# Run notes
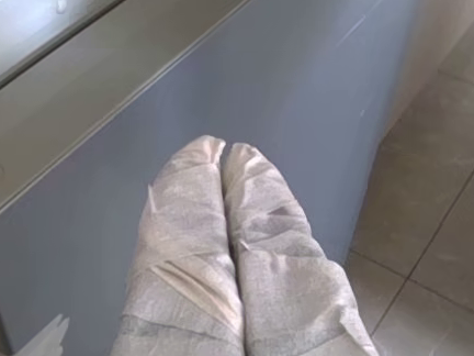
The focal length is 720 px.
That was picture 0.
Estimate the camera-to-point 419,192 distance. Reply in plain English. Approximately 1.42 m.
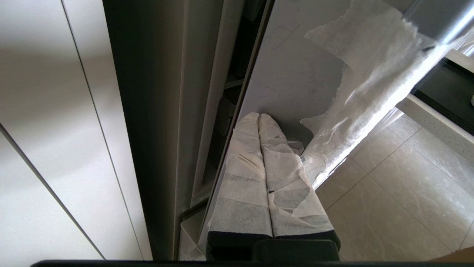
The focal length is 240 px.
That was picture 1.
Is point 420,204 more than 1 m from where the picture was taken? yes
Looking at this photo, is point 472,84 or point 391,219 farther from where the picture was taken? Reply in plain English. Farther: point 391,219
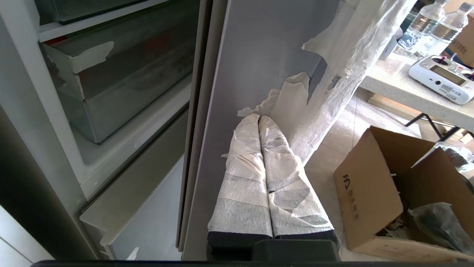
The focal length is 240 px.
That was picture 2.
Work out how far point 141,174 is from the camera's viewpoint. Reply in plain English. Somewhere near 0.40 m.
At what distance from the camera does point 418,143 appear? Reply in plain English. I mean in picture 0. 1.51 m or so.
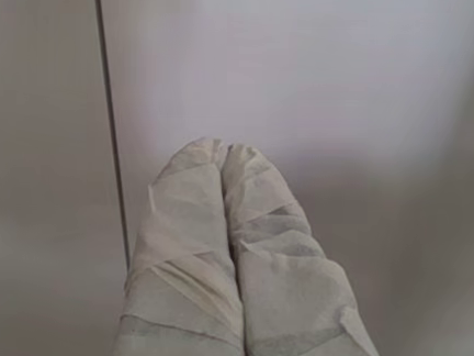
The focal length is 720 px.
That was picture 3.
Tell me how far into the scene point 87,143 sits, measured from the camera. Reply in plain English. I'd say 0.57 m.
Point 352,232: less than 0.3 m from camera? no
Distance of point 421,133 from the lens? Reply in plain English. Roughly 0.57 m from the viewpoint.
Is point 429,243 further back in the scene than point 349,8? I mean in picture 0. yes
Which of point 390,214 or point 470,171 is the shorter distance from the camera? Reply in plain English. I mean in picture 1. Should be point 390,214.
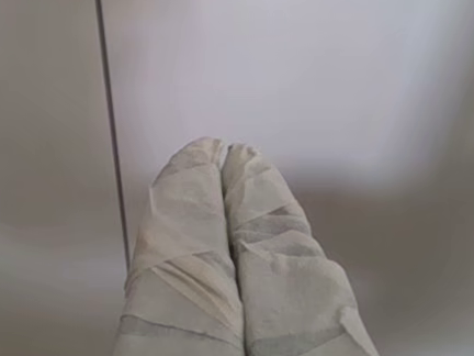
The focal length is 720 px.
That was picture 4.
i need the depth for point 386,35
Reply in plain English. 0.51 m or so.
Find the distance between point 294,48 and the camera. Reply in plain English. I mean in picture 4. It's roughly 0.51 m from the lens.
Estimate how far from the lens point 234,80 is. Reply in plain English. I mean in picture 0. 0.43 m or so.
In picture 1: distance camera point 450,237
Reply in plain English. Roughly 1.37 m from the viewpoint.
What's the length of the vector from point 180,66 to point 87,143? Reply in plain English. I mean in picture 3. My estimate is 0.11 m.
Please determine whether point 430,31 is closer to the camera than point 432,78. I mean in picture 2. no
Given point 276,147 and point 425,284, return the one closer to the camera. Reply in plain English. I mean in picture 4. It looks like point 276,147 is nearer.
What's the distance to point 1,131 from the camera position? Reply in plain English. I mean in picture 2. It's 0.24 m away.
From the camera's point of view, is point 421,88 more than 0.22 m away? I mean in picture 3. yes
